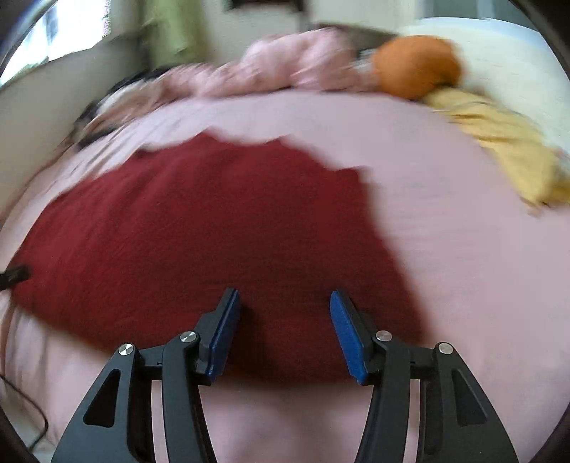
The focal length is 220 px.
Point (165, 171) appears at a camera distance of 9 inches.
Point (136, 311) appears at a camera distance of 5 inches.
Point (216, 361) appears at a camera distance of 3 inches.
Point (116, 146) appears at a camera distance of 16 inches.
